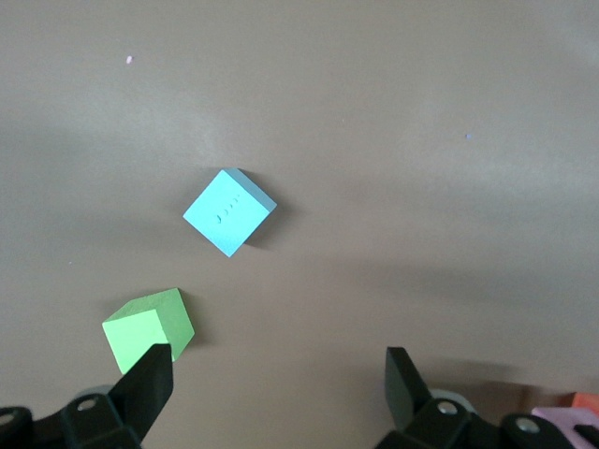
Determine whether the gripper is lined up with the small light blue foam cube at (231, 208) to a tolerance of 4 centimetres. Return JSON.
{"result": false}

